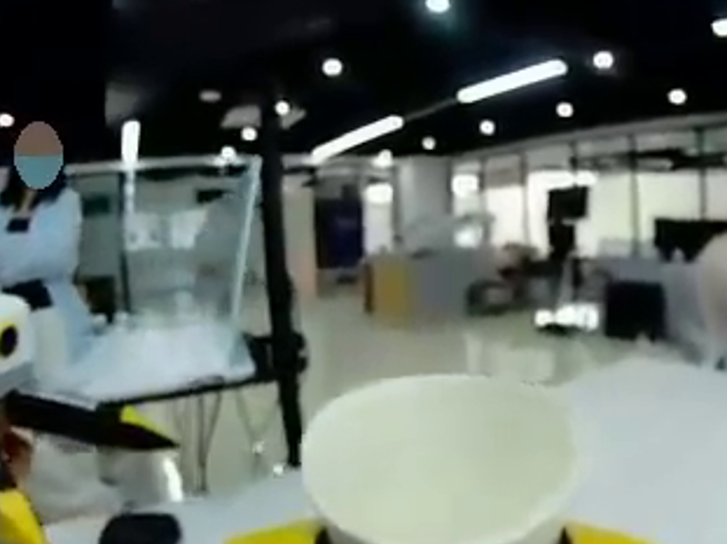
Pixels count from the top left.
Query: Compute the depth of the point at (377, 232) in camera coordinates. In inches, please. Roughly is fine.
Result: Roughly 239 in.
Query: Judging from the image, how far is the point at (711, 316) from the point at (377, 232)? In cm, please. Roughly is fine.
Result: Roughly 460 cm.
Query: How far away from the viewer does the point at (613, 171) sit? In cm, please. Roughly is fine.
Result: Roughly 524 cm.
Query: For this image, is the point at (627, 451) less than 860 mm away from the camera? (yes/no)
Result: Yes.
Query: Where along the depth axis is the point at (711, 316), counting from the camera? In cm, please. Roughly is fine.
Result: Roughly 170 cm.
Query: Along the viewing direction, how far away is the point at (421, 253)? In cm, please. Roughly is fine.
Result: Roughly 566 cm.
